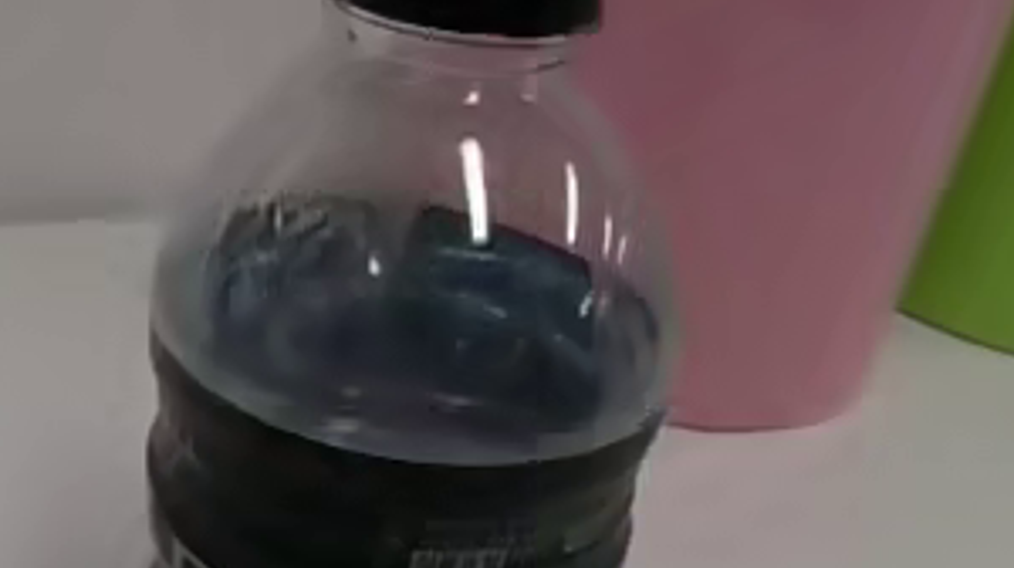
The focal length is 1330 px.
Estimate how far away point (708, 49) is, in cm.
32.5
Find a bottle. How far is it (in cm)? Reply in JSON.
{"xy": [410, 373], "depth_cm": 14.8}
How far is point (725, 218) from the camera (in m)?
0.347
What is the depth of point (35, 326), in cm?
39.3
